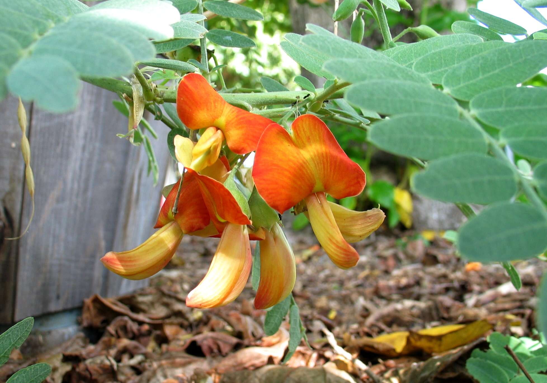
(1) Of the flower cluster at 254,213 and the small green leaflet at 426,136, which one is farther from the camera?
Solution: the flower cluster
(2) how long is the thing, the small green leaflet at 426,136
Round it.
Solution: 3 centimetres
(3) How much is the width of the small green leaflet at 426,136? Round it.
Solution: 1 centimetre
